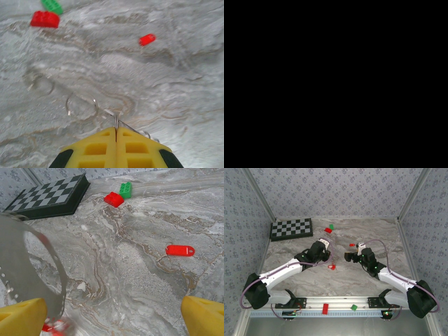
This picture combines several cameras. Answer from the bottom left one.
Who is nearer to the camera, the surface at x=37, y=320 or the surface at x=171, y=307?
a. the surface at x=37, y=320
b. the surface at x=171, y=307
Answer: a.
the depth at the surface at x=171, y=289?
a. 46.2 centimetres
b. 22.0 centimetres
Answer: b.
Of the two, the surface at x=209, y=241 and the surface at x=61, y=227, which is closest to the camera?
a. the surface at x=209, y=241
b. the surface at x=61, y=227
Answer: a.
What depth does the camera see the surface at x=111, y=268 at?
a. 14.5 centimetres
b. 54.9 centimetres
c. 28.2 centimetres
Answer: c.
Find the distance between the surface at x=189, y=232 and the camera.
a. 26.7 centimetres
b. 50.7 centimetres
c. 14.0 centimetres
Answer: a.
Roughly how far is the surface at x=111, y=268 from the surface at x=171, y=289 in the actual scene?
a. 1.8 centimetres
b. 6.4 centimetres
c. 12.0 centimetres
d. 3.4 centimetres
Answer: c.
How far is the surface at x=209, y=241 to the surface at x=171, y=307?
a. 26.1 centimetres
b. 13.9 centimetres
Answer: b.
